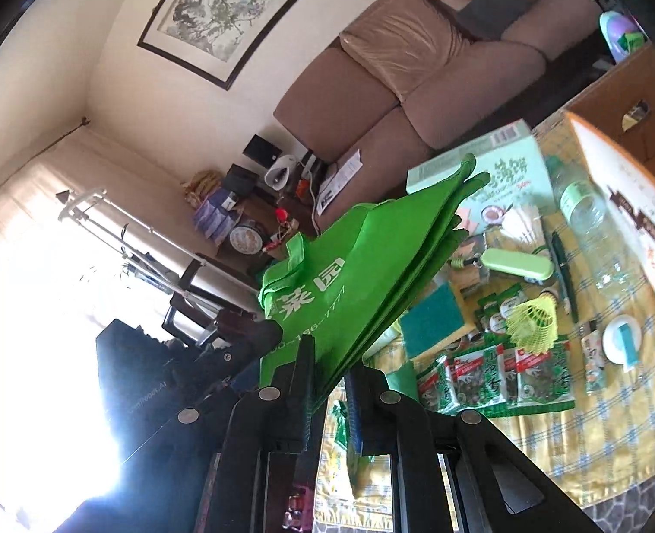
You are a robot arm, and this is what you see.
I'd like the distance from the camera to the surface at x=525, y=216.
=> About 26.9 cm.
the surface at x=501, y=193 vs the surface at x=98, y=271, which is further away
=> The surface at x=98, y=271.
how far away is the surface at x=295, y=148 from the surface at x=499, y=196
=> About 160.5 cm.
What is the Euclidean distance between the surface at x=525, y=216 and the surface at x=501, y=193?
=> About 4.8 cm.
